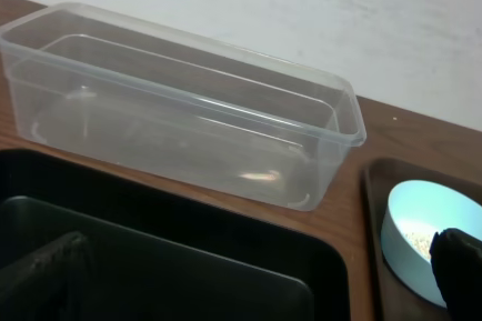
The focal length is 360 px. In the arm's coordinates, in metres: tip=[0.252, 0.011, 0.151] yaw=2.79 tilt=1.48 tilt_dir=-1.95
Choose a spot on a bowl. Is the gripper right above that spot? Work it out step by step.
Bowl: pixel (430, 209)
Going straight down, the gripper lands: below the picture
Offset right in the picture ≈ 0.218 m
Offset up in the picture ≈ 0.205 m
Picture right, in the arm's axes = (cos(yaw), sin(yaw)) = (cos(2.79), sin(2.79)) = (-0.939, 0.344)
Picture up, in the arm's axes = (-sin(yaw), cos(yaw)) = (-0.344, -0.939)
Move = offset right × picture right + offset up × picture up = 0.218 × (-0.939, 0.344) + 0.205 × (-0.344, -0.939) = (-0.275, -0.118) m
New position = tip + move = (0.252, 0.011) + (-0.275, -0.118) = (-0.023, -0.107) m
Distance to move = √((-0.275)² + (-0.118)²) = 0.299 m
Lined up (within 0.02 m)? 0.299 ≥ 0.02, so no
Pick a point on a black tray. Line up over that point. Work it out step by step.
Black tray: pixel (196, 263)
Going straight down, the gripper lands: below the picture
Offset right in the picture ≈ -0.004 m
Offset up in the picture ≈ 0.113 m
Picture right, in the arm's axes = (cos(yaw), sin(yaw)) = (cos(2.79), sin(2.79)) = (-0.939, 0.344)
Picture up, in the arm's axes = (-sin(yaw), cos(yaw)) = (-0.344, -0.939)
Move = offset right × picture right + offset up × picture up = -0.004 × (-0.939, 0.344) + 0.113 × (-0.344, -0.939) = (-0.035, -0.107) m
New position = tip + move = (0.252, 0.011) + (-0.035, -0.107) = (0.217, -0.096) m
Distance to move = √((-0.035)² + (-0.107)²) = 0.113 m
Lined up before the move (within 0.02 m)? 0.113 ≥ 0.02, so no
